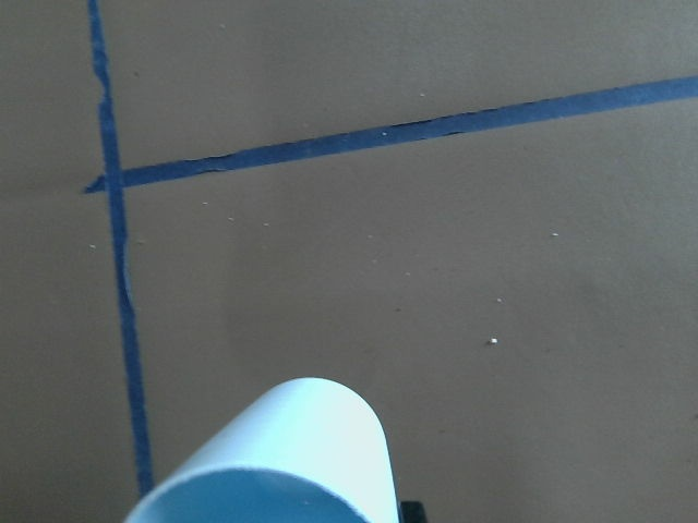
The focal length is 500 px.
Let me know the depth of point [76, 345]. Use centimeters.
29.0 cm
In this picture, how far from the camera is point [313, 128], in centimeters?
27.0 cm
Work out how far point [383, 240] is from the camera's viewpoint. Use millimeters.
264 mm
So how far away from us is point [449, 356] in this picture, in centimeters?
25.9 cm
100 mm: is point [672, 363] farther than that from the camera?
yes
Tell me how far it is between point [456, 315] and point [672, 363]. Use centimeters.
10.5 cm
